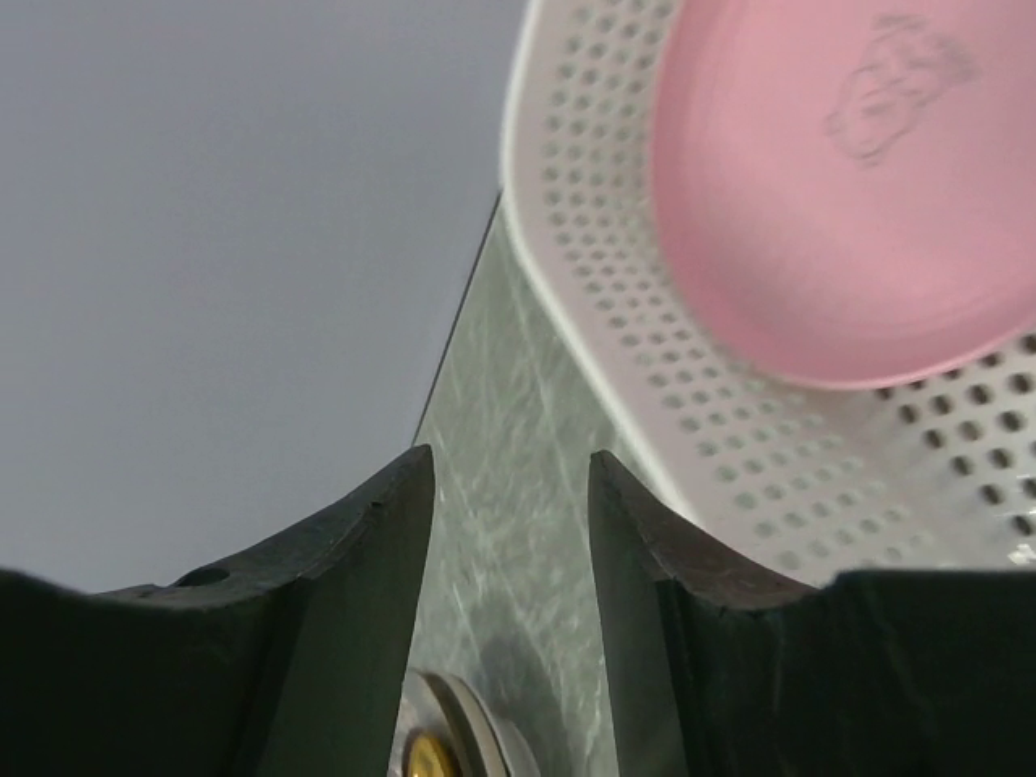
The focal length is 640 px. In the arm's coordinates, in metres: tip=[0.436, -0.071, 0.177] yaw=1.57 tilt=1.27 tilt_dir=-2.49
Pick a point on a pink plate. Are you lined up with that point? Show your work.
Pink plate: at (844, 146)
Where the gripper would land, going straight down: (917, 434)
Gap right in the image ≈ -0.027 m
Gap up in the image ≈ 0.108 m
Image right, in the arm's axes = (cos(yaw), sin(yaw)) = (cos(1.57), sin(1.57)) = (0.001, 1.000)
Image up, in the arm's axes = (-sin(yaw), cos(yaw)) = (-1.000, 0.001)
Move = gap right × image right + gap up × image up = -0.027 × (0.001, 1.000) + 0.108 × (-1.000, 0.001) = (-0.108, -0.027) m
New position = tip + move = (0.436, -0.071) + (-0.108, -0.027) = (0.328, -0.098) m
Distance to move = √((-0.108)² + (-0.027)²) = 0.111 m
Lined up (within 0.02 m)? 0.111 ≥ 0.02, so no
